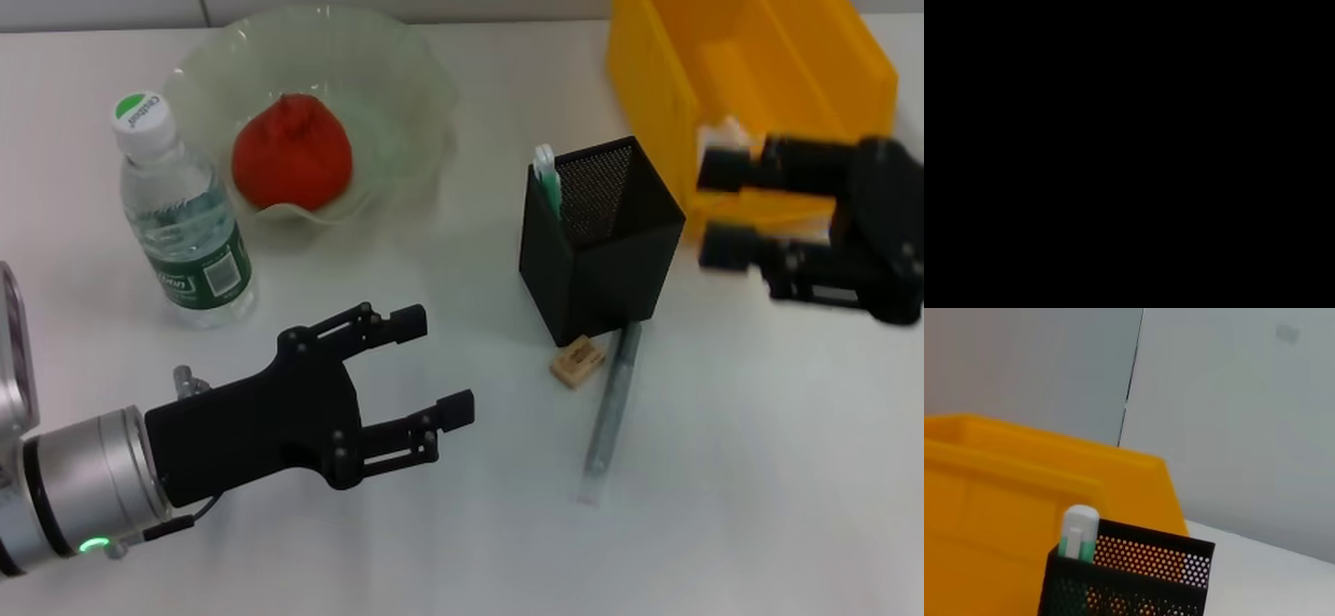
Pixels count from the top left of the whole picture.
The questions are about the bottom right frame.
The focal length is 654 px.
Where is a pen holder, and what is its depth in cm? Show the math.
Location: (1132, 588)
Endpoints: (1045, 573), (1205, 600)
Span in the image = √((1205 − 1045)² + (600 − 573)²) = 162 px
Physical span ≈ 6.9 cm
Distance = focal length × physical span / span in the image = 654 × 6.9 / 162 = 27.9 cm
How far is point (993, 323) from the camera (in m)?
0.63
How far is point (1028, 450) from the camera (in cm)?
55.1
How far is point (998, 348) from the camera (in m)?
0.64
